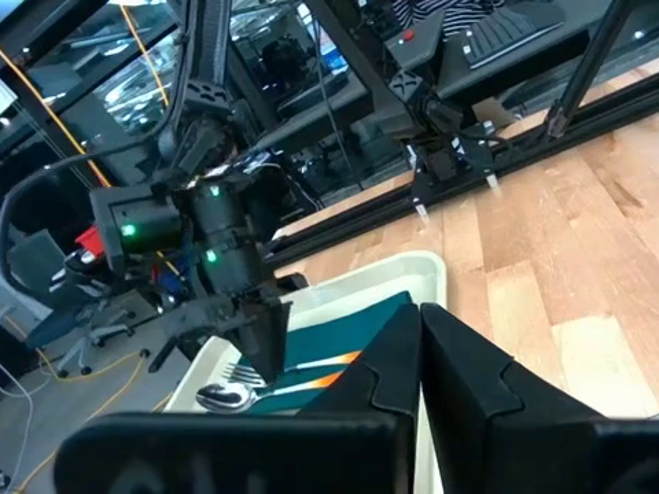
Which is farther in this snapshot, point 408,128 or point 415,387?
point 408,128

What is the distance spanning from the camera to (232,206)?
0.431 meters

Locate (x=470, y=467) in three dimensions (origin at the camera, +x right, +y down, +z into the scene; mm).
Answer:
(21, 33, 65)

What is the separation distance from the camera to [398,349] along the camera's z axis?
0.259 feet

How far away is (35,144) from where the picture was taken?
3942mm

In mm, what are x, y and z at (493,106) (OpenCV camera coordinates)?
(324, -278, 853)

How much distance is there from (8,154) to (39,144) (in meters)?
0.298

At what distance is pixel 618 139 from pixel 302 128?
0.665 metres

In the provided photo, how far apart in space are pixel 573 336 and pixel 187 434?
357mm

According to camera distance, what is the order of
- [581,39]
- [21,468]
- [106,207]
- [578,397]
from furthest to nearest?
[21,468]
[581,39]
[106,207]
[578,397]

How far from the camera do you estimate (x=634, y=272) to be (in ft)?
1.125

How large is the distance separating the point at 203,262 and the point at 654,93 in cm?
57.7

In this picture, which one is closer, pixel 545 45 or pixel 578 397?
pixel 578 397

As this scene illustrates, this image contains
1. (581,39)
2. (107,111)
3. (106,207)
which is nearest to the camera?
(106,207)

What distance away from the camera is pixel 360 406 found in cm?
6.0

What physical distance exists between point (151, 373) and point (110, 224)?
293.1 centimetres

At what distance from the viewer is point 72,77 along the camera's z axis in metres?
3.704

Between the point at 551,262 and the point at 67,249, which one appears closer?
the point at 551,262

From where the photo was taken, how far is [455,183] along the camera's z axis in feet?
2.029

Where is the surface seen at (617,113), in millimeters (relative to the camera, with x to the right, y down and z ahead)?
(370, -173, 541)

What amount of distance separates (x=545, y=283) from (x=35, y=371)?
528.7 cm

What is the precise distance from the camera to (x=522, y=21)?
3.012 feet

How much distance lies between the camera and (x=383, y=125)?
58.8 cm
